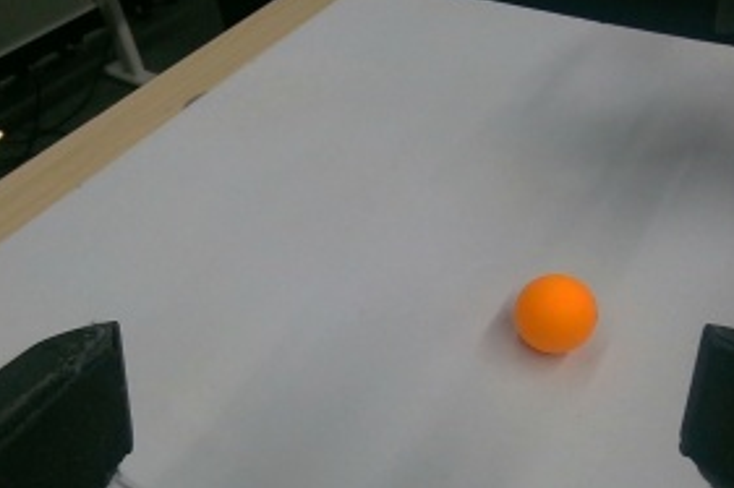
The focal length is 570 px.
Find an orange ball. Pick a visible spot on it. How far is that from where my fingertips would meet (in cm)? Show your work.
Where the fingertips would meet: pixel (403, 343), depth ~ 11.4 cm
Orange ball: pixel (557, 306), depth ~ 27.6 cm
Ahead = object depth - fingertip depth = 27.6 - 11.4 = 16.2 cm
Right of the fingertips ~ 8.9 cm
Down from the fingertips ~ -0.7 cm
Distance = sqrt(ahead**2 + right**2 + down**2) = sqrt(16.2**2 + 8.9**2 + (-0.7)**2) = 18.5 cm
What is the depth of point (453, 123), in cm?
43.8
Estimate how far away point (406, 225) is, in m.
0.37
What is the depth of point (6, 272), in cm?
36.8
